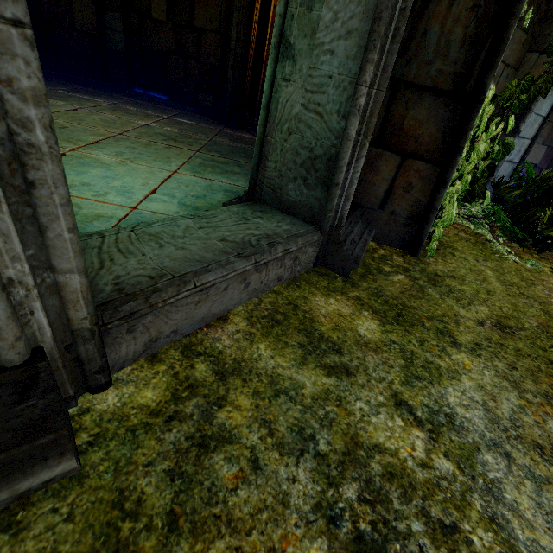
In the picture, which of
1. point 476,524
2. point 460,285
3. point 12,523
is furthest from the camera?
point 460,285

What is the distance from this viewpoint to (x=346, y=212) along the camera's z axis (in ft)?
7.11

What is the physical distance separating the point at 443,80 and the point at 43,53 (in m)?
9.31

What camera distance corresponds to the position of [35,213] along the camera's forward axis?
0.72 m

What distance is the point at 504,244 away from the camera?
3.38 metres

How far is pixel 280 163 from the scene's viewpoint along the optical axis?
2.10 metres

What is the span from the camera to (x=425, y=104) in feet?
7.39

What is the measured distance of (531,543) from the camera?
3.28 ft

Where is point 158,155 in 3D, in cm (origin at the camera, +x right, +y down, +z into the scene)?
(-155, -159, 362)

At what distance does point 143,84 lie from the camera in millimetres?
7398

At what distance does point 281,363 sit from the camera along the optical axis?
56.9 inches

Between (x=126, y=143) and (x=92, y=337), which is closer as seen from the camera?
(x=92, y=337)

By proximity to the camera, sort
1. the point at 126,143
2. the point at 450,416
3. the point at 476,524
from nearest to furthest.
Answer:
the point at 476,524 → the point at 450,416 → the point at 126,143

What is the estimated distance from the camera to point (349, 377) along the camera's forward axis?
1.47m

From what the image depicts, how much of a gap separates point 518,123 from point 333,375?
5.76 m

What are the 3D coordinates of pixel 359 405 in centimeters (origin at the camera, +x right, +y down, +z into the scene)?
(40, 63, 134)

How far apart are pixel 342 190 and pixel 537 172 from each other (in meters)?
7.69

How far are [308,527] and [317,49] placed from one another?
2.34m

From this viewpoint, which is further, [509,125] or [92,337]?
[509,125]

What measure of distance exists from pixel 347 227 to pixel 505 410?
1541 mm

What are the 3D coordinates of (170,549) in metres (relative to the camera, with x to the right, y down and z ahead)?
(-0.31, 0.80, 0.82)

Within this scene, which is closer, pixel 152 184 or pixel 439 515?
pixel 439 515

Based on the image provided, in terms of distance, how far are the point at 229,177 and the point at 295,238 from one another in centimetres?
201
